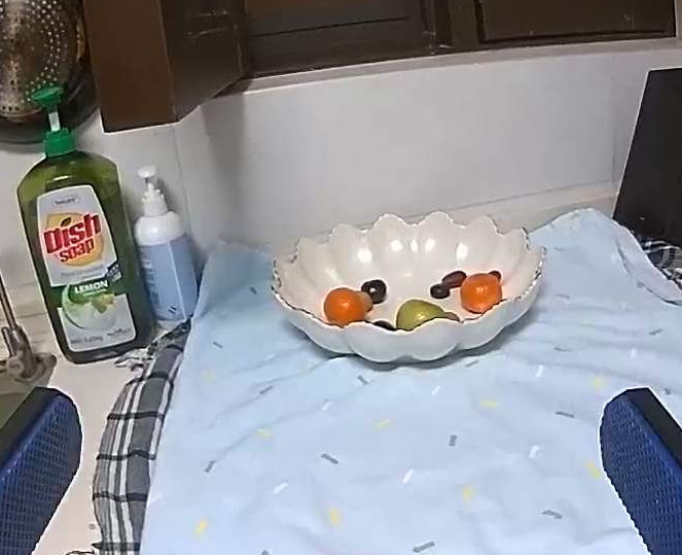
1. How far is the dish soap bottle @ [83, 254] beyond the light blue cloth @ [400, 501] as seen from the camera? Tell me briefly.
Looks like 18.2 cm.
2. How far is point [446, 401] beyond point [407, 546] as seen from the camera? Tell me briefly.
Looks like 14.1 cm.
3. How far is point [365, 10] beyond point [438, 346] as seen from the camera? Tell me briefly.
Looks like 28.0 cm.
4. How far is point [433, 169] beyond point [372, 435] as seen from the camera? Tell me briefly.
Looks like 28.0 cm.
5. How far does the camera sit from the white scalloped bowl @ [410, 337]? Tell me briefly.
I'd estimate 53.9 cm.
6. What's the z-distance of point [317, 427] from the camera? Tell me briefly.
Maybe 52.0 cm.
